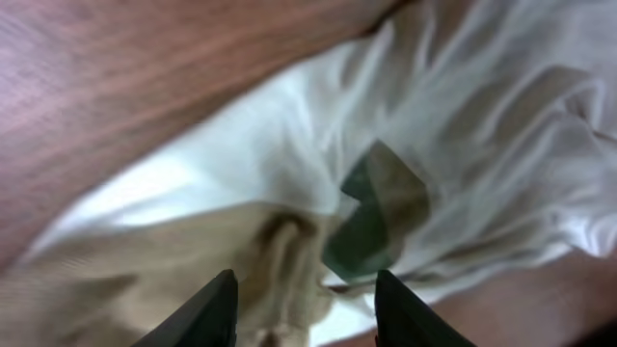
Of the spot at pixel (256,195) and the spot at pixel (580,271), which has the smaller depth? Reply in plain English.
When the spot at pixel (256,195) and the spot at pixel (580,271) are compared by distance to the camera, the closer is the spot at pixel (256,195).
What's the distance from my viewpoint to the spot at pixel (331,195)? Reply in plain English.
The estimated depth of the spot at pixel (331,195) from the camera is 11.8 cm.
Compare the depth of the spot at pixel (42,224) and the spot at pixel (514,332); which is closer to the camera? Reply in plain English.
When the spot at pixel (42,224) and the spot at pixel (514,332) are compared by distance to the camera, the closer is the spot at pixel (42,224).
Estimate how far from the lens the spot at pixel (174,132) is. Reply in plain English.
In camera coordinates, the spot at pixel (174,132) has a depth of 10.1 cm.
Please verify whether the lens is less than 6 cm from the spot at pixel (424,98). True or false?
false
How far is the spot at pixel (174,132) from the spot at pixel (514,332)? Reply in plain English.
The spot at pixel (174,132) and the spot at pixel (514,332) are 29.2 cm apart.
